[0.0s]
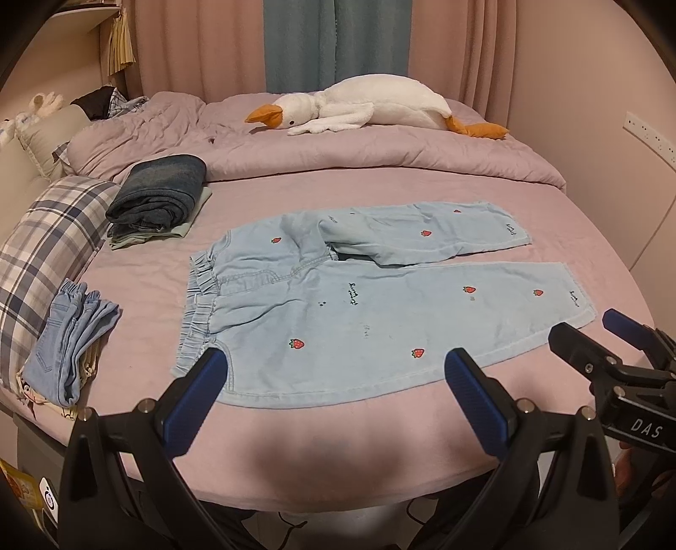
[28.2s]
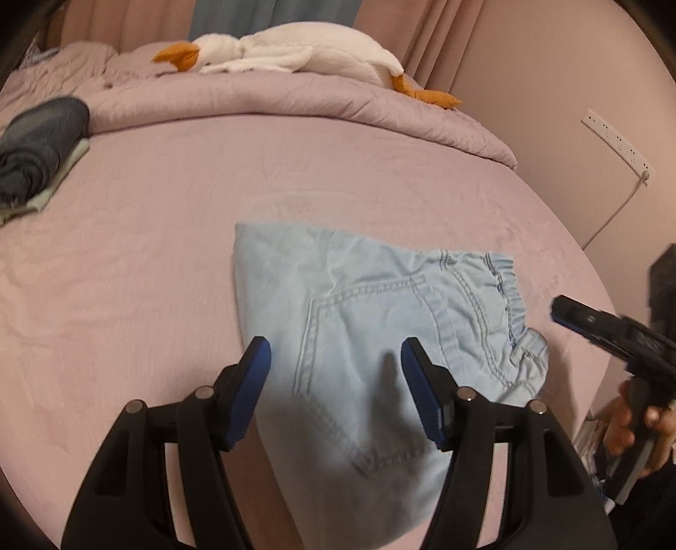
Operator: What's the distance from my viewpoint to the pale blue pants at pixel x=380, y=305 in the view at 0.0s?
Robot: Approximately 13.1 in
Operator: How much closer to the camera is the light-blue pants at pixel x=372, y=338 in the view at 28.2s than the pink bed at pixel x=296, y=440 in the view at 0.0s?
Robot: 3.1 in
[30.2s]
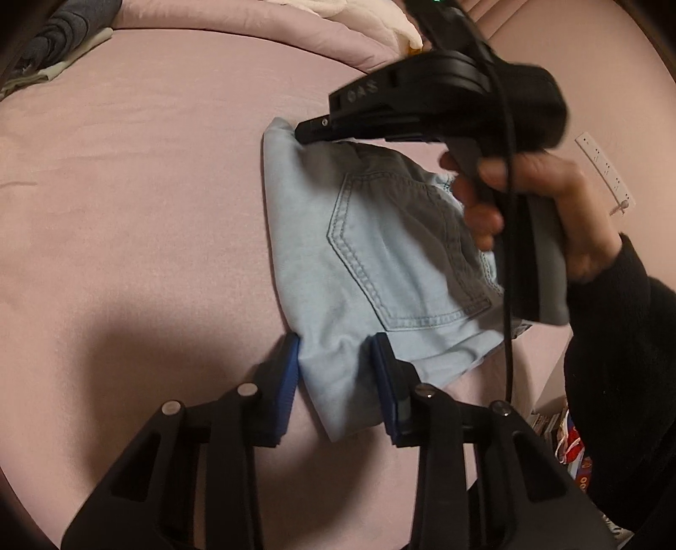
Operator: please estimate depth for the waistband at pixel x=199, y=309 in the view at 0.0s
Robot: Approximately 13.0 in
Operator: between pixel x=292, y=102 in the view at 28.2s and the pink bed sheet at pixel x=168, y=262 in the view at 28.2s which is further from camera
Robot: Pixel x=292, y=102 in the view at 28.2s
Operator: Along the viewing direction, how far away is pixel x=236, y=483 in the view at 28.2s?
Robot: Approximately 3.7 in
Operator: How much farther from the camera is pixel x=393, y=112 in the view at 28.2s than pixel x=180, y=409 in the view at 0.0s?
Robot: 15.8 in
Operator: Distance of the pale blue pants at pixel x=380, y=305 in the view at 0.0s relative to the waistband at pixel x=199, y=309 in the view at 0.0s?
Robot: Approximately 10.0 in
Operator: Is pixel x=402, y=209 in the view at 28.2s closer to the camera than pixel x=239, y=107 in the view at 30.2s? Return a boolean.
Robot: False
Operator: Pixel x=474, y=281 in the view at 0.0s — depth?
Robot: Approximately 14.2 in
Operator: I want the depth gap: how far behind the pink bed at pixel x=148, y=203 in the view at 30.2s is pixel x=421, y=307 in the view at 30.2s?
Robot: Approximately 1.7 in
